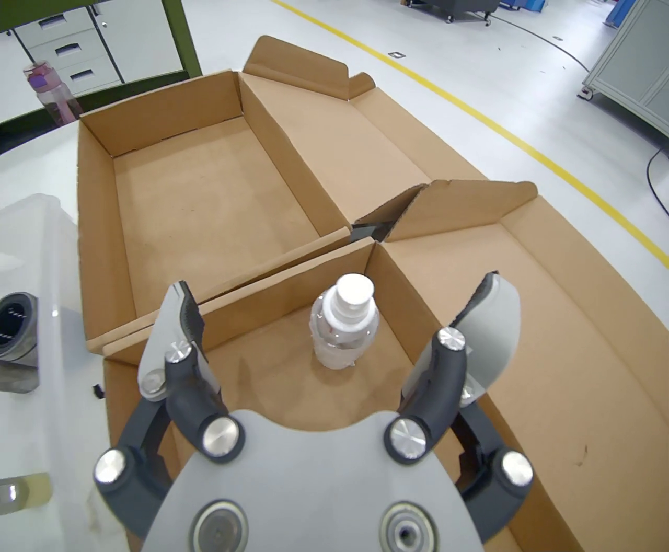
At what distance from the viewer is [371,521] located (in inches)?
1.75

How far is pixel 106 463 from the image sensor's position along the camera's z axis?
0.061 meters

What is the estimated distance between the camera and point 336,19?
2.378m

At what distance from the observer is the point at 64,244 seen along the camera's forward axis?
0.181 m

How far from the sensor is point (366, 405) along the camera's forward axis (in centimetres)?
20.2

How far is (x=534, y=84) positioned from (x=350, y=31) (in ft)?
5.481

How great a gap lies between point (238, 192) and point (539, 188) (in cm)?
158.0

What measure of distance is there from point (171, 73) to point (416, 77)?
1716mm

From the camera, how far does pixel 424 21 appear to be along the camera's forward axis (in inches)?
97.55

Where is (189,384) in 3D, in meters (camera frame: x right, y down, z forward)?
(-0.041, 0.036, 0.074)

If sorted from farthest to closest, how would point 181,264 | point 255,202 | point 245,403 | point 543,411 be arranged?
point 255,202
point 181,264
point 245,403
point 543,411

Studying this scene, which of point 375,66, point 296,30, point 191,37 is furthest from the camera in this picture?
point 296,30

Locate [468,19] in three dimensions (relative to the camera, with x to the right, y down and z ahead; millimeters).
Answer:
(1620, -2814, 2602)

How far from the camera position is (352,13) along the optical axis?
2.497 m

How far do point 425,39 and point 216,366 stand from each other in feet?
10.217

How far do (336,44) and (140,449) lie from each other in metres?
2.749

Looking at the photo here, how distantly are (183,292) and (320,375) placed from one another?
0.485ft

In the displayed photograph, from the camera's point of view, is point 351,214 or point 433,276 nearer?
point 433,276

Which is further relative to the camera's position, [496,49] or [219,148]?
[496,49]

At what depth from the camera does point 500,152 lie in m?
1.378

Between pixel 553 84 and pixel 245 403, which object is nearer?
pixel 245 403

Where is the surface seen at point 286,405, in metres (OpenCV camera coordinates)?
(-0.034, 0.115, 0.202)

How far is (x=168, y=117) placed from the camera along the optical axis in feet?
1.116
